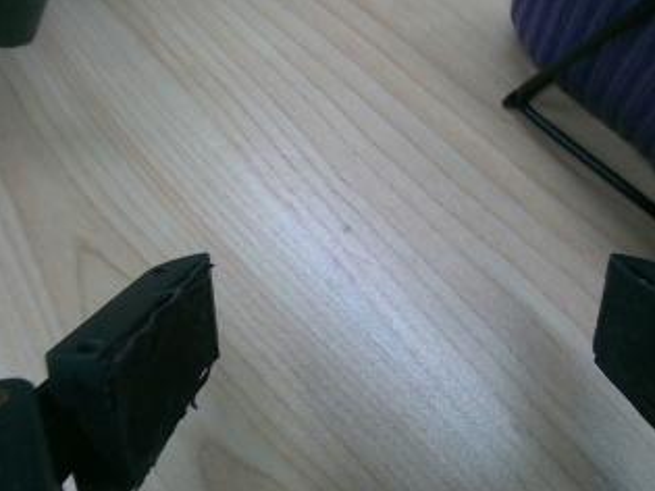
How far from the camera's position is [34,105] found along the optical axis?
175 mm

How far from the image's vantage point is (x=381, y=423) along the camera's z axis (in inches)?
4.42

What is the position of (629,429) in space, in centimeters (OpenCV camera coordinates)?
(7.4, 4.5, 10.4)

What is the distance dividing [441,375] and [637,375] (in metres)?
0.05

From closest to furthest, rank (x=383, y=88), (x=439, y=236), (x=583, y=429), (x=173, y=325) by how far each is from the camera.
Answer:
1. (x=173, y=325)
2. (x=583, y=429)
3. (x=439, y=236)
4. (x=383, y=88)

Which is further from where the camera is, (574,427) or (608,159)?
(608,159)

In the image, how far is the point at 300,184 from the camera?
0.479ft

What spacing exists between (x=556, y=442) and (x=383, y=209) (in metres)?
0.08

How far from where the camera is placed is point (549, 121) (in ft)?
0.48

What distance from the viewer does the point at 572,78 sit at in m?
0.13

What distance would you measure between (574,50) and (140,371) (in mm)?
132

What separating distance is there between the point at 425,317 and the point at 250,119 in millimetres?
91

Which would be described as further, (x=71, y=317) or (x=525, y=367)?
(x=71, y=317)

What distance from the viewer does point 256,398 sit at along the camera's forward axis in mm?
119

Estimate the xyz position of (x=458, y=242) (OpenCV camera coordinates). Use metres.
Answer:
(0.039, -0.001, 0.131)

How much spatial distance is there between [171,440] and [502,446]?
3.22 inches

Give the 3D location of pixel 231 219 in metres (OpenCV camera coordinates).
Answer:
(-0.029, -0.008, 0.143)

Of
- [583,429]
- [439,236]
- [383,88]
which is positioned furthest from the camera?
[383,88]

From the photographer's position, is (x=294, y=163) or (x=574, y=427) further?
(x=294, y=163)

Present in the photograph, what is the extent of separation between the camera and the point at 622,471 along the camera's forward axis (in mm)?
100

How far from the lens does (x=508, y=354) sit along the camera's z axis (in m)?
0.12

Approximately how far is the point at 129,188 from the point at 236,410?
8.1cm

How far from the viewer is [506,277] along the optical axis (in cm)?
12.4
